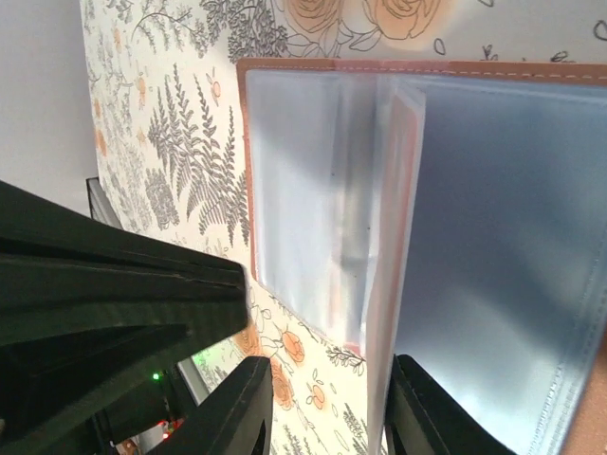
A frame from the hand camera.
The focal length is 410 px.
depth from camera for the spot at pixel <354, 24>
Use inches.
The spot at pixel <354, 24> lies at roughly 5 inches from the camera.
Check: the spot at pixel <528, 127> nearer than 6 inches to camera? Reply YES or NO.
YES.
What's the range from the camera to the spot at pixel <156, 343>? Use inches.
The camera sees the spot at pixel <156, 343> at a depth of 4 inches.
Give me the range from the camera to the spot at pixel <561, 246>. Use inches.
Relative to the camera, the spot at pixel <561, 246> sits at a depth of 3 inches.
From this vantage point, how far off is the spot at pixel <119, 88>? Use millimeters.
The spot at pixel <119, 88> is at a depth of 354 millimeters.
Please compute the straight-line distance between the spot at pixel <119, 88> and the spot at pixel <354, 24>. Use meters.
The vector from the spot at pixel <119, 88> to the spot at pixel <354, 24> has a length of 0.29 meters.
